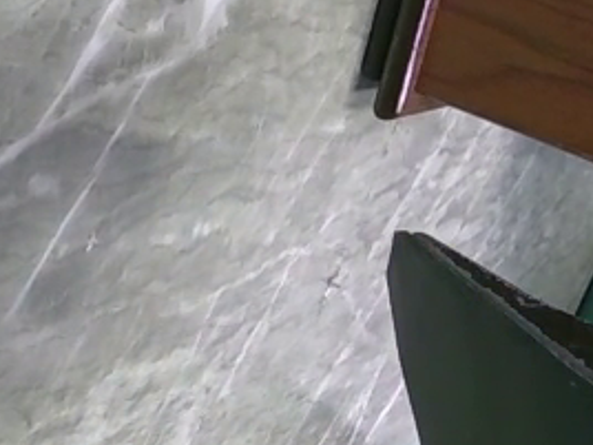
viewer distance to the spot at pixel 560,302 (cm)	60.6
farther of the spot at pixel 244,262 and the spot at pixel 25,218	spot at pixel 244,262
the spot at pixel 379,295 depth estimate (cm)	34.3
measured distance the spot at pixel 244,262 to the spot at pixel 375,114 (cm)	5.6
